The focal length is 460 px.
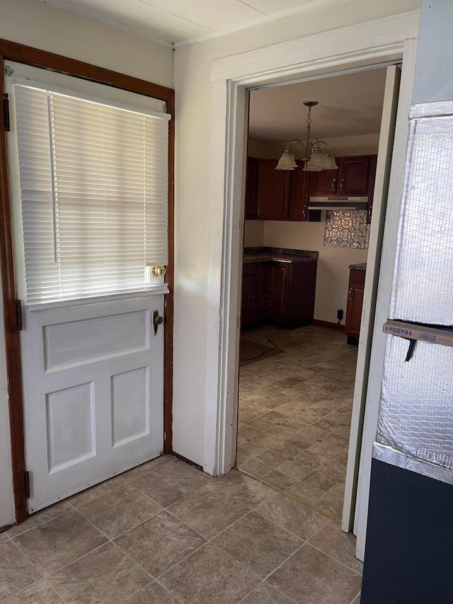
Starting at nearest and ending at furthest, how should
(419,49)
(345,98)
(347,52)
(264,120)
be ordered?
1. (419,49)
2. (347,52)
3. (345,98)
4. (264,120)

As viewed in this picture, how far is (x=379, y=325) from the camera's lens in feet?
6.05

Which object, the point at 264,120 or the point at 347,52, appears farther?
the point at 264,120

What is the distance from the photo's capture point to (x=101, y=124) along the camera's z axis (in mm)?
2201

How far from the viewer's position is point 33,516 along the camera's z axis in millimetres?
2217

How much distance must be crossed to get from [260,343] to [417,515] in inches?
163

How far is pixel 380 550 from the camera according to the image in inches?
50.8

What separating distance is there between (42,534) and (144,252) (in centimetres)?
145

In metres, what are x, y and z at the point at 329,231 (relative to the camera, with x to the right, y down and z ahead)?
(1.34, -0.91, 5.95)

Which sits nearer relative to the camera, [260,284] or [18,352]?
[18,352]

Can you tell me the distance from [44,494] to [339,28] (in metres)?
2.49

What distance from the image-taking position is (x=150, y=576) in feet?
6.17

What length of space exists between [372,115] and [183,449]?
11.4 feet

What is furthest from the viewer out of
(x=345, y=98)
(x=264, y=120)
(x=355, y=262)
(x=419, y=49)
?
(x=355, y=262)

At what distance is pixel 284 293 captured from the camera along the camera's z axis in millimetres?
5852

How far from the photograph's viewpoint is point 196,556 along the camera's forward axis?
6.54 feet

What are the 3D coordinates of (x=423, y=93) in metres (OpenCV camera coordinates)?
(0.48, -0.51, 1.12)

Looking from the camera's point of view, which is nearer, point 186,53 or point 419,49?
point 419,49

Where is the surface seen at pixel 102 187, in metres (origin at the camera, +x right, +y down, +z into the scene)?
(-0.61, -0.57, 2.26)

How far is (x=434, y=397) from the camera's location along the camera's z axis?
115cm

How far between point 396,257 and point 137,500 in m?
1.88

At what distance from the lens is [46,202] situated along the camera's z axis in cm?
205

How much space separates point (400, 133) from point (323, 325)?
4.63 metres
